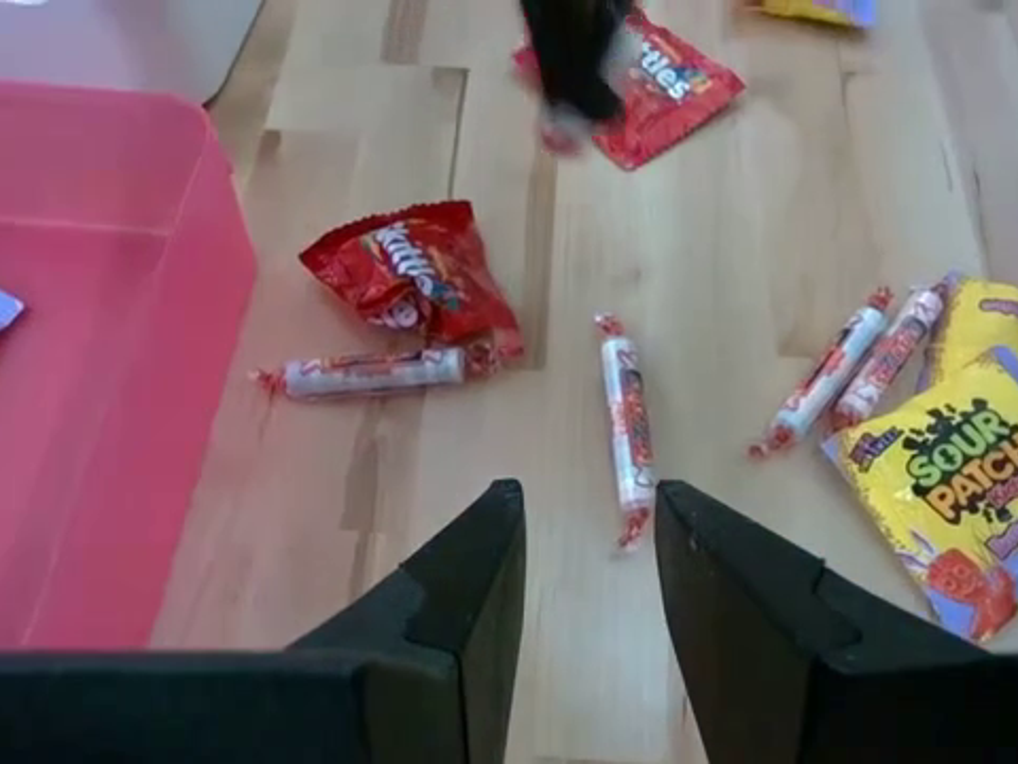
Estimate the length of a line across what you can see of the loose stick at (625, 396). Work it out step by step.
Actual span ~ 8.3 cm
Opposite edges: (617, 317), (640, 539)
Span in pixels = sqrt((640 - 617)**2 + (539 - 317)**2) = 223 px
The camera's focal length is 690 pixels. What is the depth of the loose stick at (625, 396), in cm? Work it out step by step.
Distance = focal length * actual span / span in pixels = 690 * 8.3 / 223 = 25.7 cm
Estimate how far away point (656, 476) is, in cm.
24.2
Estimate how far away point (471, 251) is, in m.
0.274
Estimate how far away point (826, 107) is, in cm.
31.5
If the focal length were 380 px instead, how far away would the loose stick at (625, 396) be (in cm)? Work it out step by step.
Distance = focal length * actual span / span in pixels = 380 * 8.3 / 223 = 14.1 cm
